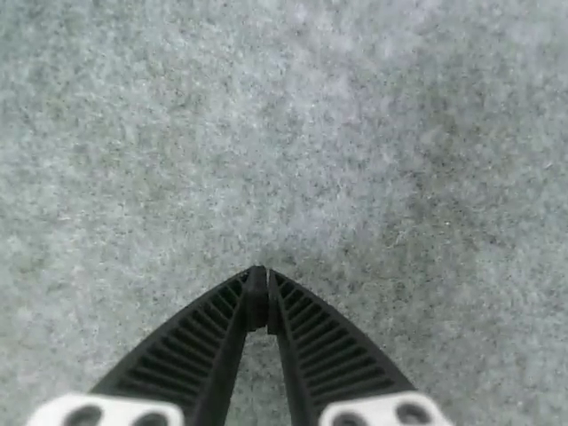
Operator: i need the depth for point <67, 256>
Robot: Roughly 131 millimeters from the viewpoint.
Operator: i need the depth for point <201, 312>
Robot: Roughly 105 millimeters from the viewpoint.
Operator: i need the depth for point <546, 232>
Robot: Roughly 150 millimeters from the viewpoint.
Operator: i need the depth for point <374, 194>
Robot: Roughly 144 millimeters from the viewpoint.
